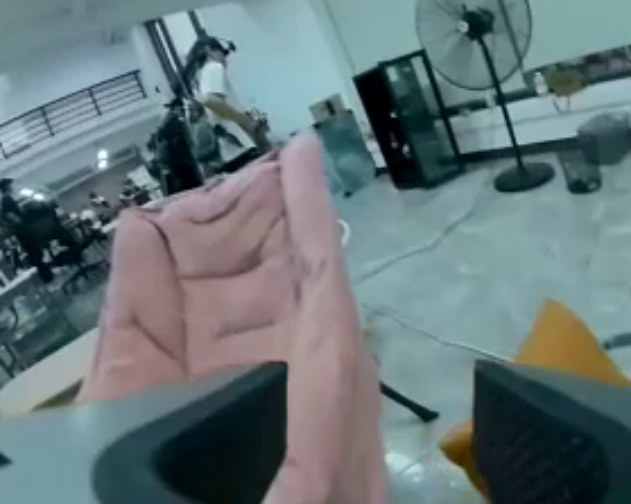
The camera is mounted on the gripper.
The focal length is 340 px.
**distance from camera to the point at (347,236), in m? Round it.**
2.47

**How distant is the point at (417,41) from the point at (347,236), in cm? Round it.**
184

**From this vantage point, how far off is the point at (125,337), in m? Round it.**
0.77

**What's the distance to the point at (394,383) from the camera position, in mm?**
1119

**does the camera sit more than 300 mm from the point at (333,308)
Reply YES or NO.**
YES

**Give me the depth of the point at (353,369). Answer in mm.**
462

